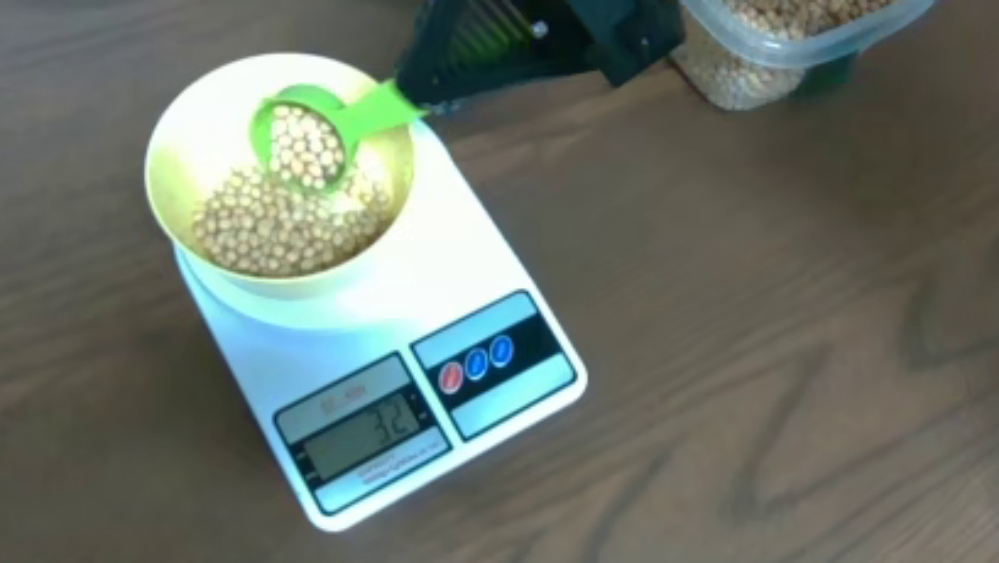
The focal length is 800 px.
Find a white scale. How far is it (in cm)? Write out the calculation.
Location: (397, 375)
Edges: (245, 397), (513, 253)
Size in pixels = √((513 - 245)² + (397 - 253)²) = 304 px
Real size ≈ 15.0 cm
Distance from the camera = focal length × real size / size in pixels = 800 × 15.0 / 304 = 39.5 cm
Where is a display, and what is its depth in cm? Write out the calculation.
Location: (380, 427)
Edges: (311, 462), (410, 409)
Size in pixels = √((410 - 311)² + (462 - 409)²) = 112 px
Real size ≈ 5.2 cm
Distance from the camera = focal length × real size / size in pixels = 800 × 5.2 / 112 = 37.1 cm
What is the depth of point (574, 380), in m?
0.397
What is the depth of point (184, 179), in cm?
37.0
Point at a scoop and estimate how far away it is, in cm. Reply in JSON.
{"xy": [380, 111], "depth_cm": 36.0}
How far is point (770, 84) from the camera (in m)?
0.460
